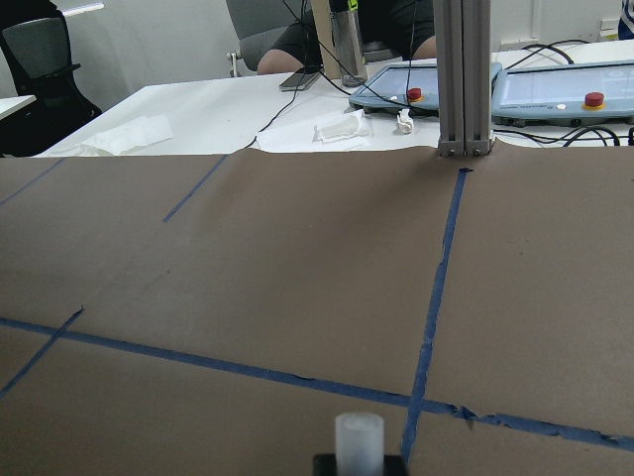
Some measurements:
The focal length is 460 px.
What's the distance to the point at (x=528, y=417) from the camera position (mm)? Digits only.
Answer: 330
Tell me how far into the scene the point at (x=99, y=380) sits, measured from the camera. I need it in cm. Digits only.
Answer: 44.6
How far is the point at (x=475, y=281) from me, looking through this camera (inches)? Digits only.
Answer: 17.5
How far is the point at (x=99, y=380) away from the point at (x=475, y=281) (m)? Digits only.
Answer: 0.378
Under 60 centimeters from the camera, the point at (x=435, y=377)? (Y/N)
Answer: Y.
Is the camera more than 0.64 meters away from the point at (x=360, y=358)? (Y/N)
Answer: N.
